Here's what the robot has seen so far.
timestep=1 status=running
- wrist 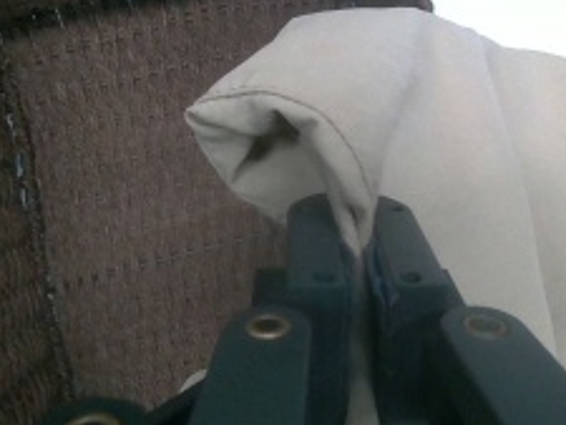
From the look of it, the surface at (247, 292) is 37.8 centimeters from the camera.
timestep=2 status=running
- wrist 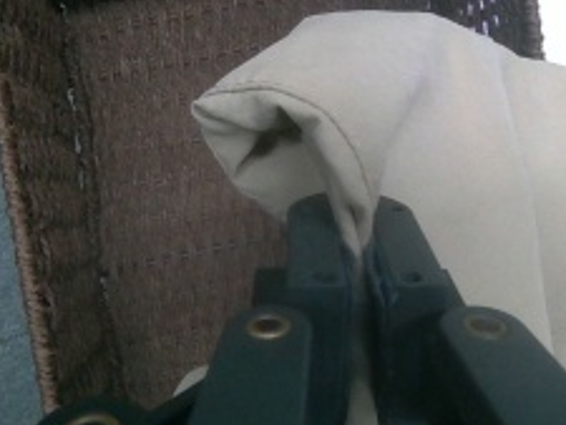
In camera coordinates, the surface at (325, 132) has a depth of 9.6 centimeters.
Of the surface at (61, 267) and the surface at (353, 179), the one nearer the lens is the surface at (353, 179).
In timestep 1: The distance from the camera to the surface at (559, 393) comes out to 6.0 centimeters.
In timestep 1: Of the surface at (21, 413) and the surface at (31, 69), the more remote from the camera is the surface at (31, 69).
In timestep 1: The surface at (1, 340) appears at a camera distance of 29.2 centimeters.
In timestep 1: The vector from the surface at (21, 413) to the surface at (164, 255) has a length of 12.7 centimeters.
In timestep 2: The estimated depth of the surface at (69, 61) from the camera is 34.7 centimeters.
